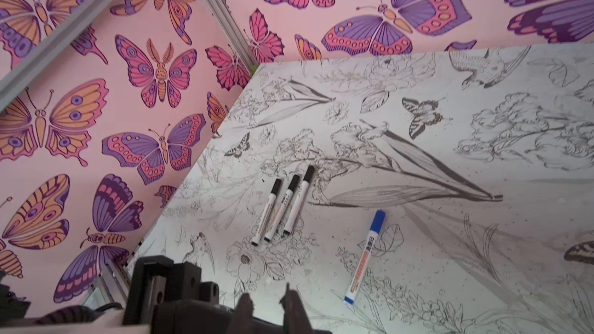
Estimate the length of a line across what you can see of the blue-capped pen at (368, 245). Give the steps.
Actual size ≈ 13.7 cm
Edges: (347, 303), (381, 211)
Size in pixels = √((381 - 347)² + (303 - 211)²) = 98 px
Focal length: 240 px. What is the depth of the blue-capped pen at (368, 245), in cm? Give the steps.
Distance from the camera = focal length · actual size / size in pixels = 240 · 13.7 / 98 = 33.6 cm
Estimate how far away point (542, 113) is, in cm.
34.0
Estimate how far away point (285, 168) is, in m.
0.523
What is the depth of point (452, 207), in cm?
33.6
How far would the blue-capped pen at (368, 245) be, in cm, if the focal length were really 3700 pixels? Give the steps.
Distance from the camera = focal length · actual size / size in pixels = 3700 · 13.7 / 98 = 517.2 cm
